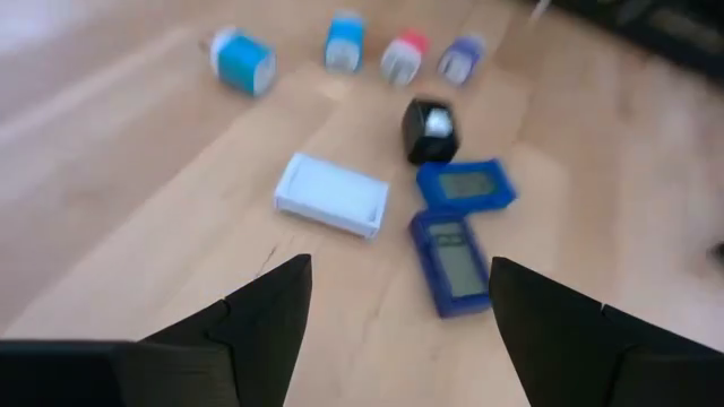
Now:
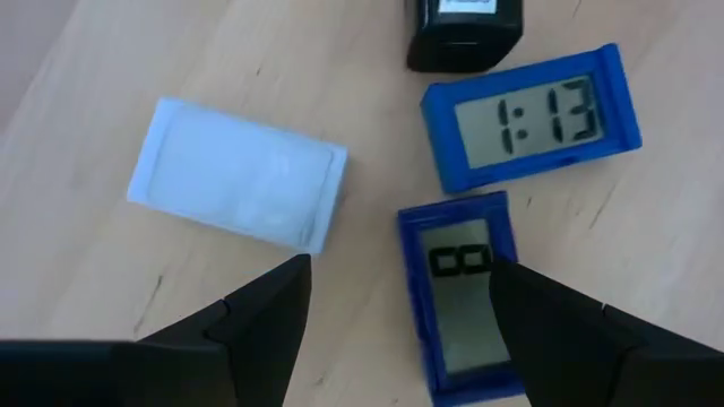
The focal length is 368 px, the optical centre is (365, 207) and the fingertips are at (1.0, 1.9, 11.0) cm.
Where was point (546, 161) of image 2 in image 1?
[477, 200]
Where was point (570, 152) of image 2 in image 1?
[487, 197]
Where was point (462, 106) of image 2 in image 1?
[438, 174]
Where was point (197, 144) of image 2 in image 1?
[315, 173]
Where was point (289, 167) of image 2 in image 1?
[362, 189]
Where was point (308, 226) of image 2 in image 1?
[372, 214]
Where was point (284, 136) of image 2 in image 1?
[359, 176]
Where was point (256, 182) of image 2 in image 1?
[345, 193]
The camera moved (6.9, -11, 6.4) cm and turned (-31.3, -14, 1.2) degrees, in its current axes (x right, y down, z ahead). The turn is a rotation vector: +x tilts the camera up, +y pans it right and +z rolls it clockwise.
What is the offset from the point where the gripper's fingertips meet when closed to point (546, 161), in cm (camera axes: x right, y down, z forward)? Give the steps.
In image 1: (477, 200)
Lens distortion: small
With the camera's turn undone = (477, 200) rotated by (31.3, 14, -1.2) degrees = (621, -50)
Shift in y = -50 − 161 = -211 px
Pixels from centre = -50 − 207 = -257 px
Depth = (focal length × move down − pixels from centre × move ahead) / shift = (368 × (-11) − (-257) × 6.4) / (-211) = (-4048 − (-1644.8)) / (-211) = -2403.2 / (-211) = 11.4 cm
Right of the camera = (x − centre x) × depth / focal length = (546 − 365) × 11.4 / 368 = 5.6 cm
Down from the camera = (y − centre y) × depth / focal length = (161 − 207) × 11.4 / 368 = -1.4 cm
Offset = (right, down, depth) − fingertips = (5.6, -1.4, 11.4) − (1.0, 1.9, 11.0) = (4.6, -3.3, 0.4) cm
Between the fingers? no
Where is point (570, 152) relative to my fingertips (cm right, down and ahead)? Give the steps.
In image 1: (487, 197)
Lens distortion: small
With the camera's turn undone = (487, 197) rotated by (31.3, 14, -1.2) degrees = (638, -56)
Shift in y = -56 − 152 = -208 px
Pixels from centre = -56 − 207 = -263 px
Depth = (focal length × move down − pixels from centre × move ahead) / shift = (368 × (-11) − (-263) × 6.4) / (-208) = (-4048 − (-1683.2)) / (-208) = -2364.8 / (-208) = 11.4 cm
Right of the camera = (x − centre x) × depth / focal length = (570 − 365) × 11.4 / 368 = 6.4 cm
Down from the camera = (y − centre y) × depth / focal length = (152 − 207) × 11.4 / 368 = -1.7 cm
Offset = (right, down, depth) − fingertips = (6.4, -1.7, 11.4) − (1.0, 1.9, 11.0) = (5.4, -3.6, 0.4) cm
Between the fingers? no
